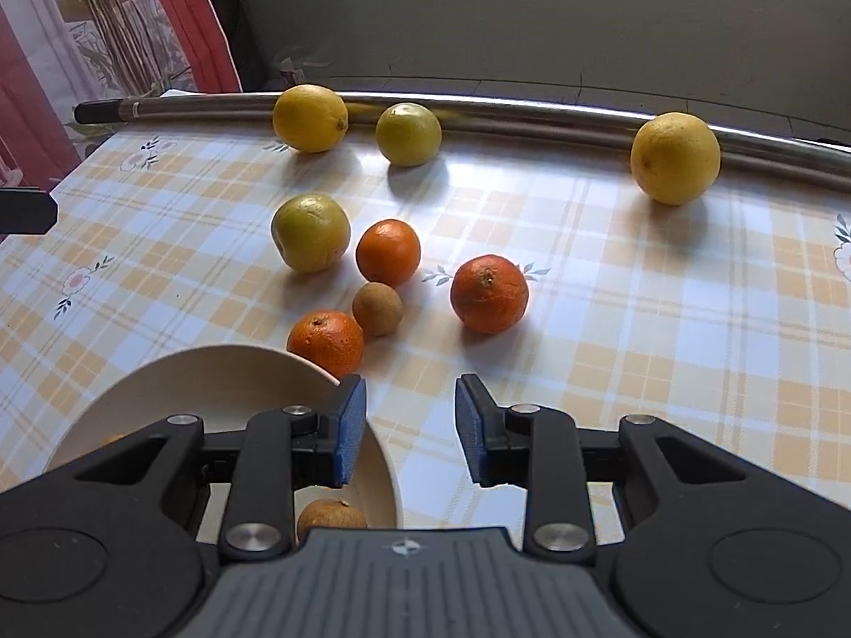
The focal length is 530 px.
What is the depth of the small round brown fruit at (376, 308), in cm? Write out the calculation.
True size ≈ 2.8 cm
Edges: (363, 285), (391, 332)
Apparent size = sqrt((391 - 363)^2 + (332 - 285)^2) = 55 px
Depth = focal length * true size / apparent size = 530 * 2.8 / 55 = 27.0 cm
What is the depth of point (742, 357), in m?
0.215
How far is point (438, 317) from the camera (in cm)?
27.7
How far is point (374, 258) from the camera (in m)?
0.282
